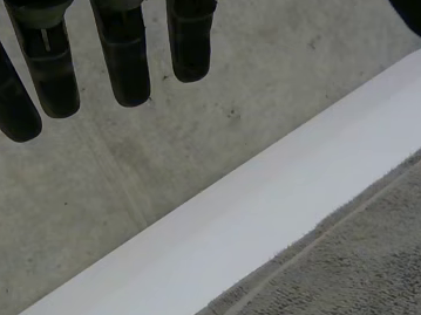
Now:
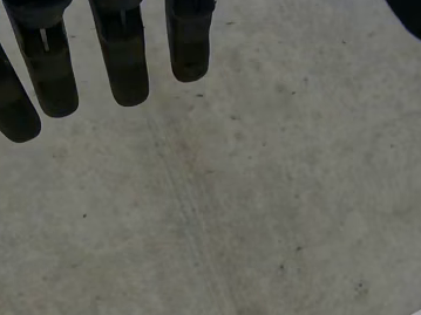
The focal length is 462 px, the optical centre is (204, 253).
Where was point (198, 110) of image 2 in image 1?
out of view
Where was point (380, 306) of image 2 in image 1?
[253, 131]
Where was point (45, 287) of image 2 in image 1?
out of view
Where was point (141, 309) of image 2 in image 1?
[3, 156]
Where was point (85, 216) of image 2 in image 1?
out of view
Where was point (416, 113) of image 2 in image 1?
out of view
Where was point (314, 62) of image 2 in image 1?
out of view
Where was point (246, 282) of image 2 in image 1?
[114, 117]
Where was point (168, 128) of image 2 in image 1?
out of view
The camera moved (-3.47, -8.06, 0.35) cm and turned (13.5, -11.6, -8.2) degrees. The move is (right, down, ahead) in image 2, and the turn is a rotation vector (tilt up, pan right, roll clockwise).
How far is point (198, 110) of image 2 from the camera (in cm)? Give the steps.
Same point in image 1: out of view, so can't triangulate
Estimated depth ≈ 65.2 cm
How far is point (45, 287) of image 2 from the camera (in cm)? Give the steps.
Same point in image 1: out of view, so can't triangulate
Estimated depth ≈ 57.9 cm
